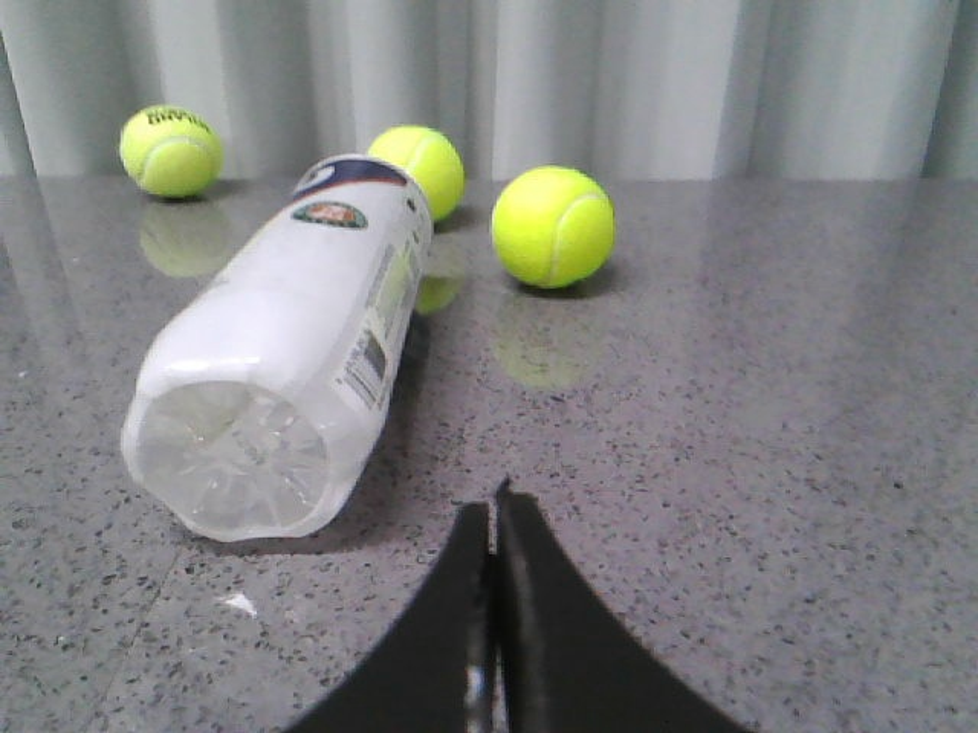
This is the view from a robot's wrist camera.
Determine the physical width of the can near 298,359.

roughly 2.7 in

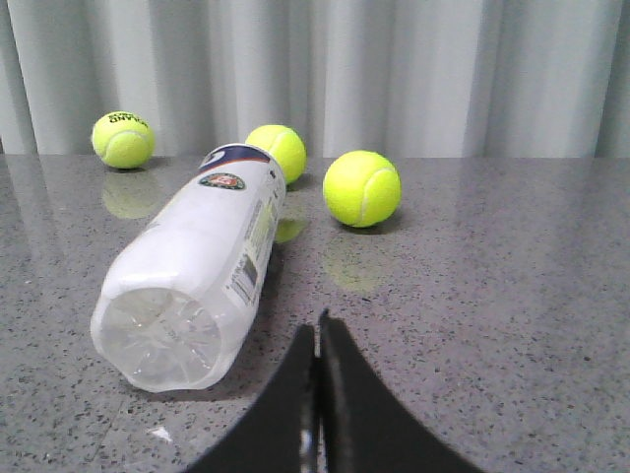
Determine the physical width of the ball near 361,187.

roughly 2.6 in

